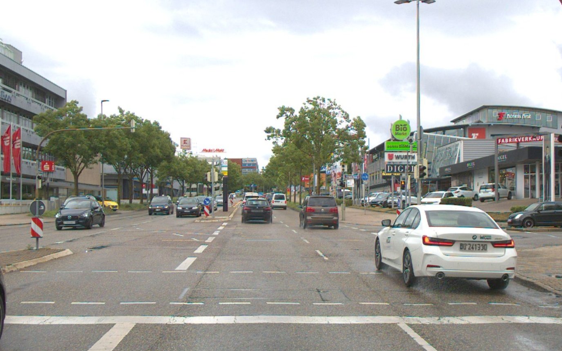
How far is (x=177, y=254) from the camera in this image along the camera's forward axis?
17.0 m

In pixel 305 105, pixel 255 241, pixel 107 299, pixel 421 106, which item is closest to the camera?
pixel 107 299

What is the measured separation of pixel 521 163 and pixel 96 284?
6094 centimetres

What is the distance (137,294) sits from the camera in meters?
9.99

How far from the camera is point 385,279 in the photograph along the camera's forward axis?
12.6m

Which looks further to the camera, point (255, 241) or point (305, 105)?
point (305, 105)

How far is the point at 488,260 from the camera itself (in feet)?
34.9

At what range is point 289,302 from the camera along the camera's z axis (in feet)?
31.0

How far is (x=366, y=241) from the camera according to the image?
22386mm

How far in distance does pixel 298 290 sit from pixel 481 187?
56.8m

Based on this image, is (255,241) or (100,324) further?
(255,241)

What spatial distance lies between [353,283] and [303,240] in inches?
439

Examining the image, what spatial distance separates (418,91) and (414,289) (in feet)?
66.8

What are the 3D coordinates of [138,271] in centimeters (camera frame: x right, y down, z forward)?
(-284, 182, 1308)

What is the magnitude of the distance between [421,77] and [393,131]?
31690 millimetres

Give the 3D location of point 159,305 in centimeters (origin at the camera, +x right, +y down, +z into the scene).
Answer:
(-169, 172, 911)

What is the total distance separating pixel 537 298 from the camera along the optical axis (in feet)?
33.9

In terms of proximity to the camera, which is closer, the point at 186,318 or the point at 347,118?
the point at 186,318

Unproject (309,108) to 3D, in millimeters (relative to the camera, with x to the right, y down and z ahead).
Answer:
(2475, -5576, 57664)

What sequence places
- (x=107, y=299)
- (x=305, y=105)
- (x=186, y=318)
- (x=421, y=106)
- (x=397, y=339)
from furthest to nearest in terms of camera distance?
(x=305, y=105), (x=421, y=106), (x=107, y=299), (x=186, y=318), (x=397, y=339)

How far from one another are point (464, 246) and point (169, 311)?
16.4 feet

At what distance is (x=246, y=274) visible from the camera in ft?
42.7

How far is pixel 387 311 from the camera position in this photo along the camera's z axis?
897 cm
